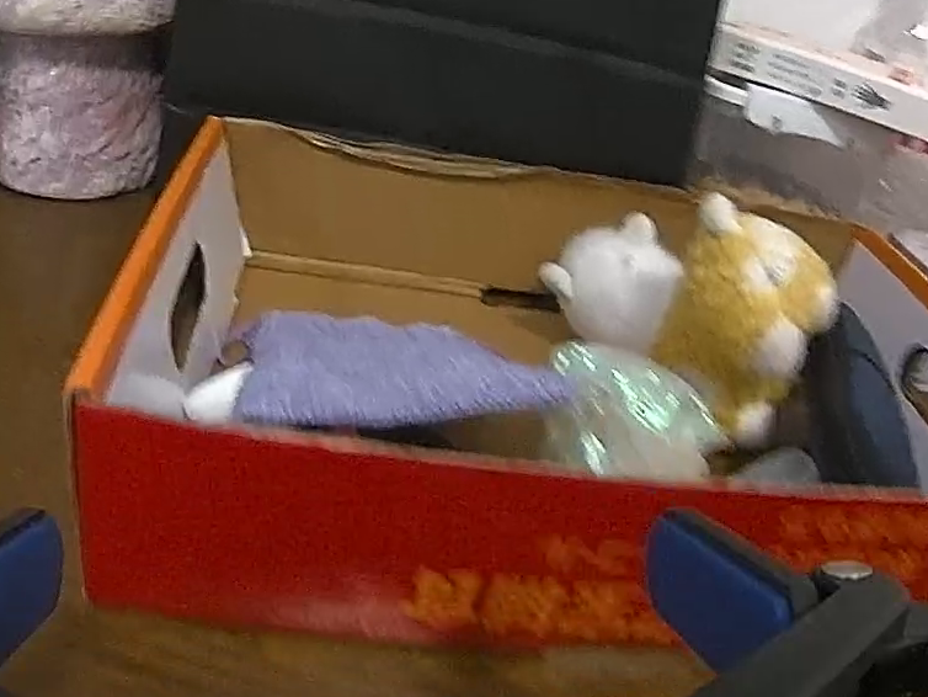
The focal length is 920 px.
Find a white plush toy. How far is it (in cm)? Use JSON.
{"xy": [617, 277], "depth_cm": 35.7}
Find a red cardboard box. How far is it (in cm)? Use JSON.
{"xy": [200, 522], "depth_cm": 21.5}
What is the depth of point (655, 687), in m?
0.233
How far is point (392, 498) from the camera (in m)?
0.208
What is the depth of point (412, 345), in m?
0.299
